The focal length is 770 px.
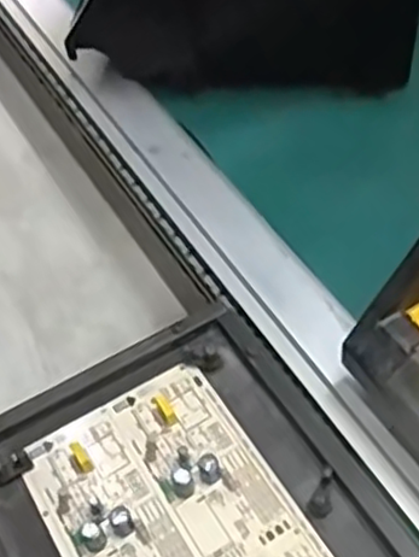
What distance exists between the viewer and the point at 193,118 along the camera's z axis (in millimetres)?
569

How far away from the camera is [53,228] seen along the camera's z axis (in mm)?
665

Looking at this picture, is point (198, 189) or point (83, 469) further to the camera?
point (198, 189)

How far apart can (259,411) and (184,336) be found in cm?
6.1

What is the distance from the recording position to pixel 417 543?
356 mm

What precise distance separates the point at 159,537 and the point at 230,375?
94mm

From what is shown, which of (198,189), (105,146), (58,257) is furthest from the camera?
(58,257)

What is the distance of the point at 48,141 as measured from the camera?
2.471ft

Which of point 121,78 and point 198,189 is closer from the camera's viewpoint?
point 198,189

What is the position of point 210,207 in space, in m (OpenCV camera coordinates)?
(0.001, -0.046, 0.502)

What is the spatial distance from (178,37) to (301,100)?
0.103 m

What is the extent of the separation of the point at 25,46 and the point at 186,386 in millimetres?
407

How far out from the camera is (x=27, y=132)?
2.513 feet

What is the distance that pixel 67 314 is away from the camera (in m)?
0.591

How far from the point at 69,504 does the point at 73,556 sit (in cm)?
2.5

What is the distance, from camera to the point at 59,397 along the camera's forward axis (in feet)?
1.345

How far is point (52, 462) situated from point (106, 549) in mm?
55

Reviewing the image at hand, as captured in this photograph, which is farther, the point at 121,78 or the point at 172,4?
the point at 121,78

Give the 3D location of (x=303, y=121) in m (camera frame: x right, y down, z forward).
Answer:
(0.067, -0.111, 0.546)

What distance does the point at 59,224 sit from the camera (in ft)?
2.188

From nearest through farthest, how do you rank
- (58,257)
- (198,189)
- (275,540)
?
(275,540), (198,189), (58,257)

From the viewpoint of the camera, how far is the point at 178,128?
0.542m

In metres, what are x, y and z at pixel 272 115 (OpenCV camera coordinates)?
(0.045, -0.118, 0.558)
